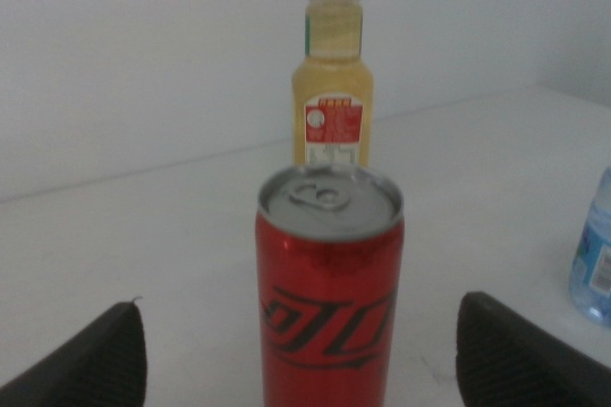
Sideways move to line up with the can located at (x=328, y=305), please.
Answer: Close to 1 centimetre to the right.
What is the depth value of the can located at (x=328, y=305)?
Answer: The camera is 17 centimetres from the can located at (x=328, y=305).
